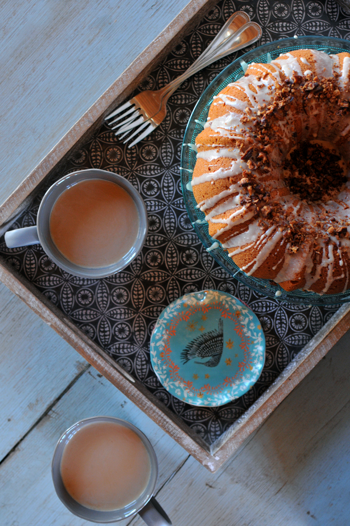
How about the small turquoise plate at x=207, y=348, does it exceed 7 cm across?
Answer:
yes
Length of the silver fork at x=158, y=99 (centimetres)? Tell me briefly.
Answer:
17.1 cm.
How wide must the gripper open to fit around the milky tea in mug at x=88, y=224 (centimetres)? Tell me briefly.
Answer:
roughly 10.3 cm
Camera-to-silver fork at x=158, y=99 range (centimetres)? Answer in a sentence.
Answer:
That's 46.9 cm.
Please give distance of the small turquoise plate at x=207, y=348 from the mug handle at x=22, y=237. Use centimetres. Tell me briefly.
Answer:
20.7 cm
